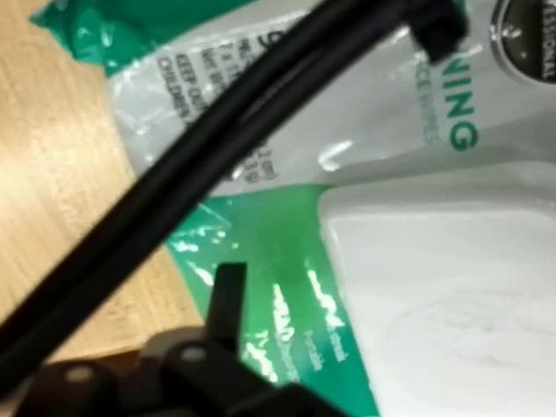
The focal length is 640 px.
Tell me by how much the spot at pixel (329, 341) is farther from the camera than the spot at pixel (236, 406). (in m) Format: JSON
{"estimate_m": 0.082}

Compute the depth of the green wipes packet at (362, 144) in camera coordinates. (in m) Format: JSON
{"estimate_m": 0.147}

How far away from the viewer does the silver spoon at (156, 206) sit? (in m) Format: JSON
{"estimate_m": null}

